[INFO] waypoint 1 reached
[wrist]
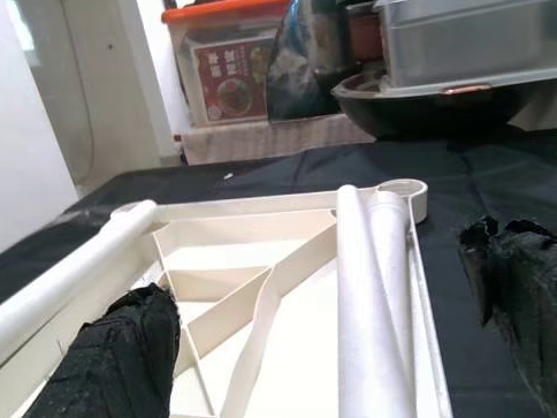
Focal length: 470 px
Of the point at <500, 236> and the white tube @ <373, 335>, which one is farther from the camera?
the white tube @ <373, 335>
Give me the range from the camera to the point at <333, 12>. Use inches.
42.4 in
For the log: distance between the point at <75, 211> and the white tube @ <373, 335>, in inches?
23.0 in
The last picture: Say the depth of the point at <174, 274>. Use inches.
16.1 in
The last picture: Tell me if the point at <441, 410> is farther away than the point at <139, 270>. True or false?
false
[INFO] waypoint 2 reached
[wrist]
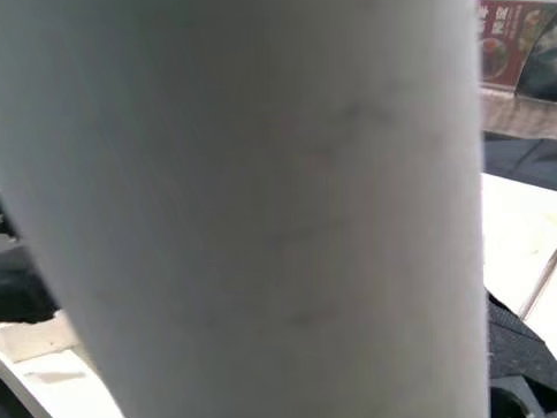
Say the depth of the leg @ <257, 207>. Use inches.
1.8 in
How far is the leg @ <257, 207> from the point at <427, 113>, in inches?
0.8 in
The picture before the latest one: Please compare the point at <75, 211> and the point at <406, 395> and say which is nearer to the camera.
the point at <406, 395>
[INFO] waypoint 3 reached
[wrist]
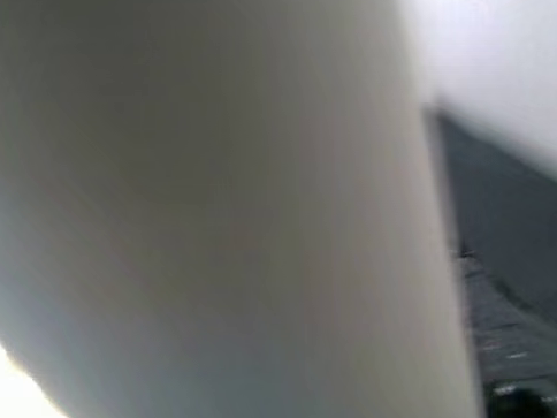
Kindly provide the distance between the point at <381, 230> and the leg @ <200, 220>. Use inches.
0.8 in
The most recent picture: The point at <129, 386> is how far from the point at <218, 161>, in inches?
1.2 in
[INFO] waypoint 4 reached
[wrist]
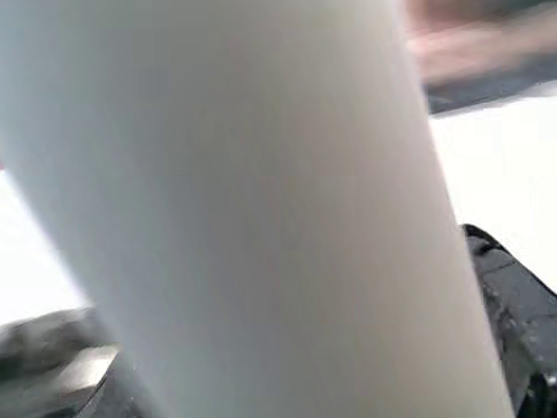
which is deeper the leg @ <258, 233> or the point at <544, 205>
the point at <544, 205>
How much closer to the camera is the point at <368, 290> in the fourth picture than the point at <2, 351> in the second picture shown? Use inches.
9.3 in
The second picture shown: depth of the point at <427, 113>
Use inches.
1.8 in
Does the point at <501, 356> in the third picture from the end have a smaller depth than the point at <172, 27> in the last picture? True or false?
false
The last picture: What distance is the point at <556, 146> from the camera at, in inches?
14.7 in
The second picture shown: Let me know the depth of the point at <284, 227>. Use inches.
1.8 in
